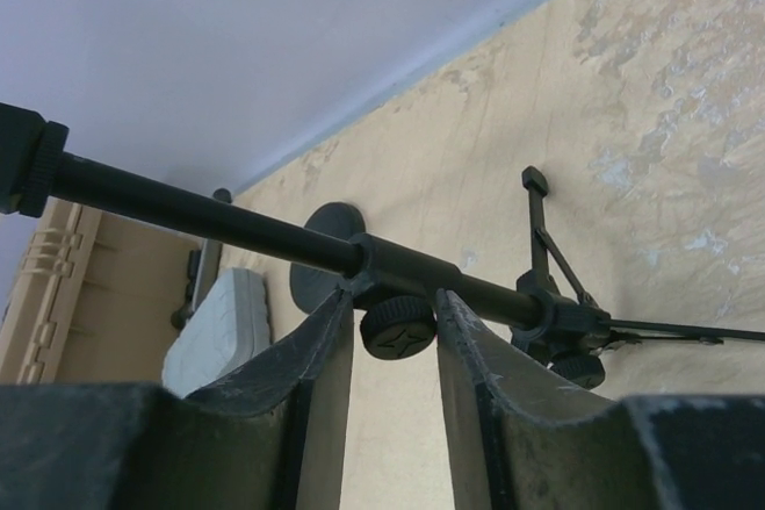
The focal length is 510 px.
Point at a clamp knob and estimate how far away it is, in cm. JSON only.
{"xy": [397, 327], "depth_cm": 13.7}
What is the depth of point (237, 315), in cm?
51.3
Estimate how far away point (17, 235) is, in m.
0.857
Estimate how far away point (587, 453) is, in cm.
4.2
